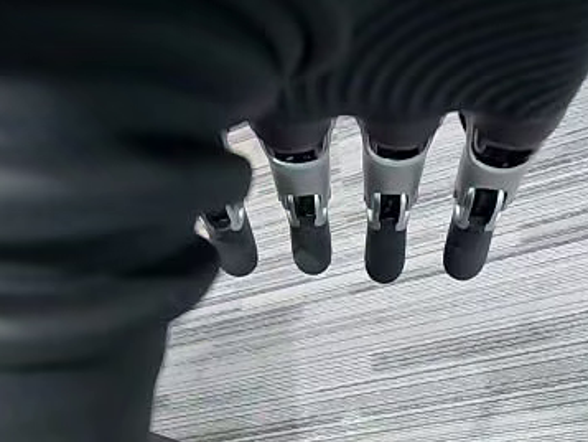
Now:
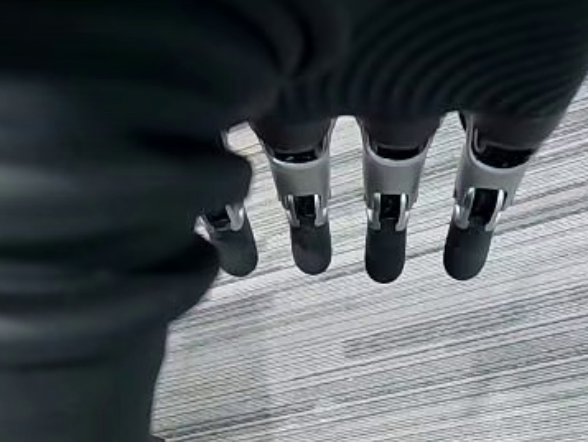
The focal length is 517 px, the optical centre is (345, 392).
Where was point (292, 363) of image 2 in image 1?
[319, 375]
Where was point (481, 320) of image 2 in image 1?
[512, 337]
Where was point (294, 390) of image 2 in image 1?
[321, 401]
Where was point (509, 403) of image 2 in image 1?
[540, 422]
